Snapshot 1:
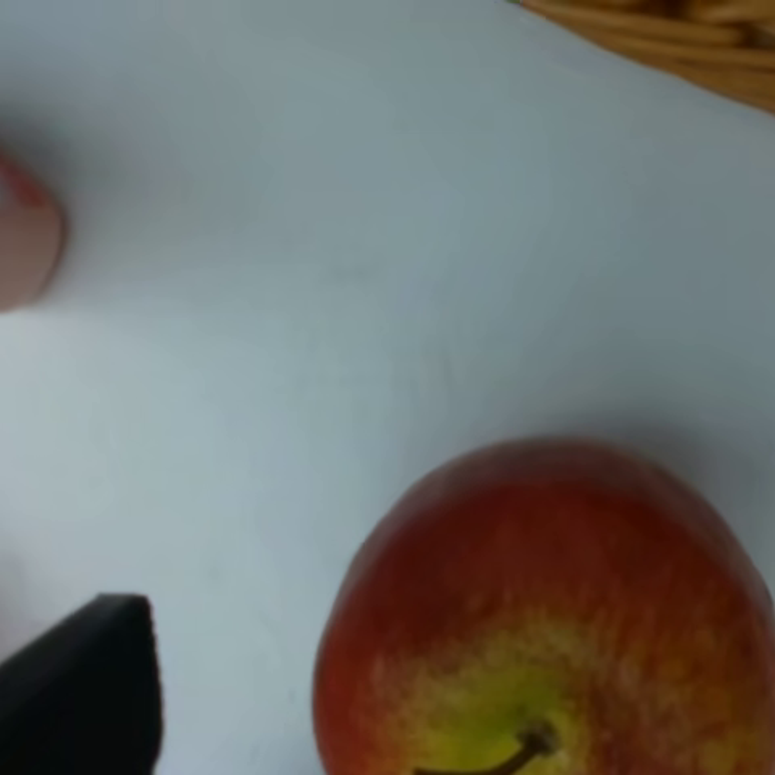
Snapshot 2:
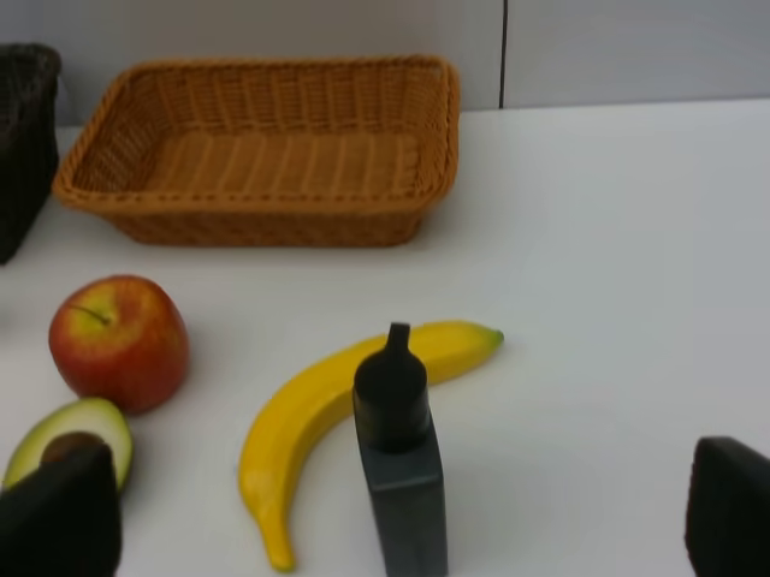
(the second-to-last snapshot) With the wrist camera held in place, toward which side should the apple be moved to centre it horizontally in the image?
Left.
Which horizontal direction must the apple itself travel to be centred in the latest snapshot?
Right.
